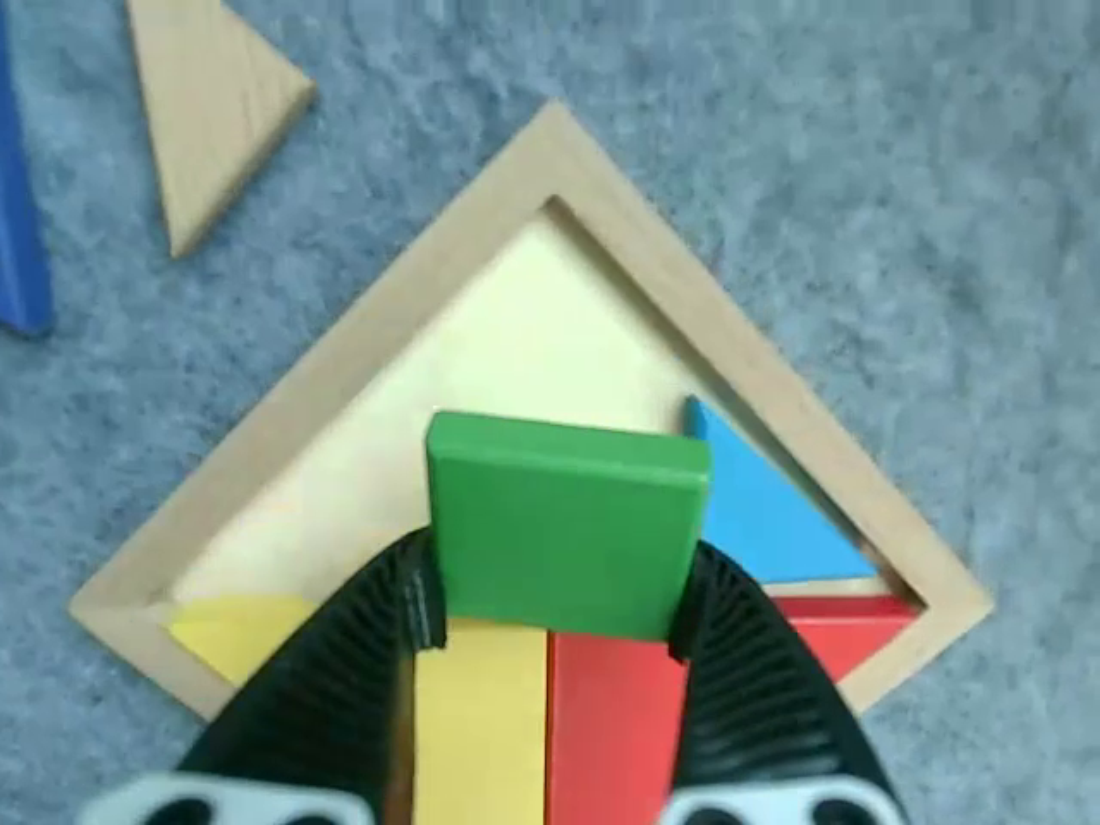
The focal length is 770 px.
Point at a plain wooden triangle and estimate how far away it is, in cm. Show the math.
Position in the image: (203, 105)
Opposite edges: (148, 129), (312, 99)
Size in pixels = √((312 − 148)² + (129 − 99)²) = 167 px
Real size ≈ 2.4 cm
Depth = focal length × real size / size in pixels = 770 × 2.4 / 167 = 11.1 cm
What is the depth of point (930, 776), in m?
0.164
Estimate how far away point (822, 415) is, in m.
0.132
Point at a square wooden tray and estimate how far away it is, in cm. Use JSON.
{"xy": [671, 258], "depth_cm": 12.4}
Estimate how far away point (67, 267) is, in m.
0.128
